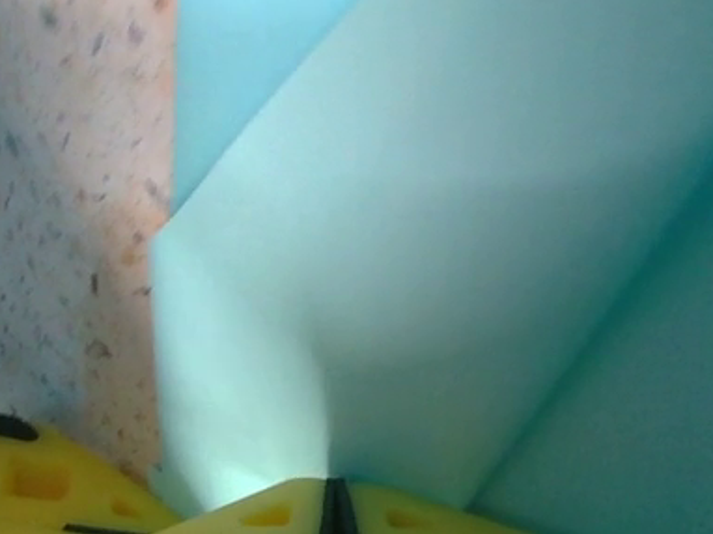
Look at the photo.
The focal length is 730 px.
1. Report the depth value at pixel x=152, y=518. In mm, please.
117 mm
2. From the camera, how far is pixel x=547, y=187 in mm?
64 mm
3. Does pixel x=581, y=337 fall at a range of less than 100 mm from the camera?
yes
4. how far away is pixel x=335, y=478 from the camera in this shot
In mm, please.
88 mm
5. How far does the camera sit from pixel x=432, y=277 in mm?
74 mm
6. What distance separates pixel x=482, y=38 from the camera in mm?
64 mm
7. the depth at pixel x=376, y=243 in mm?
78 mm
